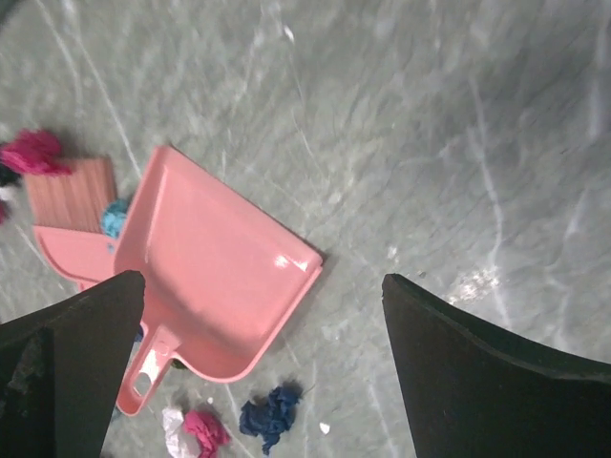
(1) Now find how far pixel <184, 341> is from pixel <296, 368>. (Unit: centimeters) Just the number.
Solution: 8.7
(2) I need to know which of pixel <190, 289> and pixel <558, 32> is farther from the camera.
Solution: pixel <190, 289>
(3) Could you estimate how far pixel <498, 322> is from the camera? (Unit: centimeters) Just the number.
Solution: 22.7
